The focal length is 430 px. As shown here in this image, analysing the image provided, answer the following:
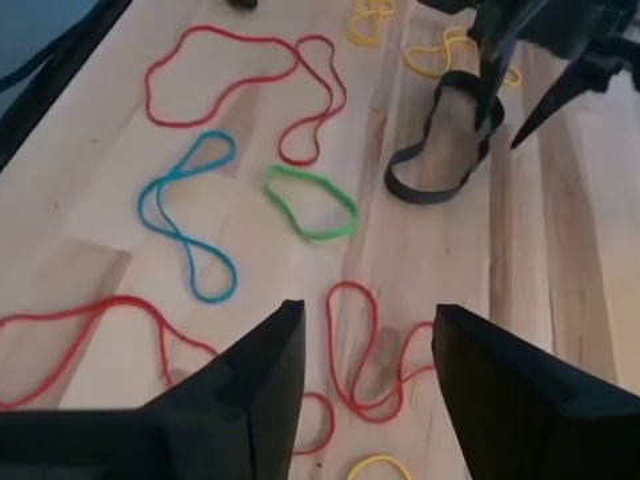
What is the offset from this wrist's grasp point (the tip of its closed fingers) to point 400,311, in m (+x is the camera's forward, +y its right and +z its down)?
(0.155, 0.035, 0.025)

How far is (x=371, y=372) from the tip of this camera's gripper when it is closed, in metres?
0.145

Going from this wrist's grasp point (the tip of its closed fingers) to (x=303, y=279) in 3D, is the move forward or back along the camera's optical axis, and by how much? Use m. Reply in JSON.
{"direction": "forward", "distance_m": 0.155}

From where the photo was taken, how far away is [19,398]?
20.9cm

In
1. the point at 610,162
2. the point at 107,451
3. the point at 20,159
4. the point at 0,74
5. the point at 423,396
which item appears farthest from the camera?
the point at 610,162

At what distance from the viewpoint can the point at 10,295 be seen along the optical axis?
0.231m

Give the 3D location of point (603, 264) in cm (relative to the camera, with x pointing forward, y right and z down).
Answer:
(30.6, 20.7, 1.8)

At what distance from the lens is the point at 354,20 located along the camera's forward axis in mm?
397

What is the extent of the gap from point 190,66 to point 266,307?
204mm

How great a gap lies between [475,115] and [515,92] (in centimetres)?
5.9

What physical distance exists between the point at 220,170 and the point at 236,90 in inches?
3.03

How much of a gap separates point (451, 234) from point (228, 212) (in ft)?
0.496

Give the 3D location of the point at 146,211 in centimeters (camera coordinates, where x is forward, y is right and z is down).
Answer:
(26.8, -10.6, -1.8)

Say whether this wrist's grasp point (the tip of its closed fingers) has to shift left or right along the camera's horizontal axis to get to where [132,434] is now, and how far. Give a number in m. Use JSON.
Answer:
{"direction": "left", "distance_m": 0.030}

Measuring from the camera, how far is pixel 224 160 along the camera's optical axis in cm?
29.6

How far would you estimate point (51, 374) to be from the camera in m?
0.216

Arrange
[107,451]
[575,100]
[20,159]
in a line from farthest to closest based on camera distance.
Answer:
[575,100], [20,159], [107,451]

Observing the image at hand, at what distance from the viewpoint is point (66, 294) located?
9.30 inches

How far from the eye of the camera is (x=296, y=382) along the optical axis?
9.0 centimetres

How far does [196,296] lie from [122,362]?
50mm

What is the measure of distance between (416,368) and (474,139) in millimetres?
198

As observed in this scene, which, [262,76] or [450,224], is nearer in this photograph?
[450,224]

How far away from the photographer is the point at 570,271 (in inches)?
11.76

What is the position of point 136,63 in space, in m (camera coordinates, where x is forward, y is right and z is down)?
(0.327, -0.137, -0.132)

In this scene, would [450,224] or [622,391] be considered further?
[450,224]

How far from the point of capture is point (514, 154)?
1.137 feet

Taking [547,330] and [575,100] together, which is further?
[575,100]
